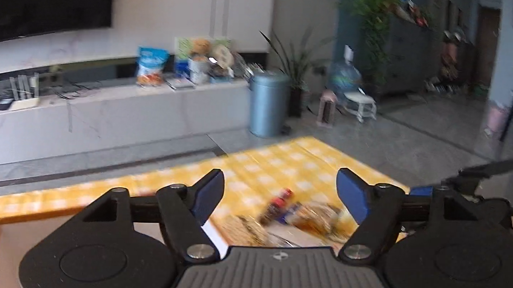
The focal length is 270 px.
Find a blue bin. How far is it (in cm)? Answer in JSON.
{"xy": [268, 104], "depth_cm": 167.6}
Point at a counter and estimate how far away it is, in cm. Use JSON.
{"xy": [279, 161], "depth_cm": 64.8}
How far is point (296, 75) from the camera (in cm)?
209.7
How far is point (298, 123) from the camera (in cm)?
200.3
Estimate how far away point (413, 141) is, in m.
1.868
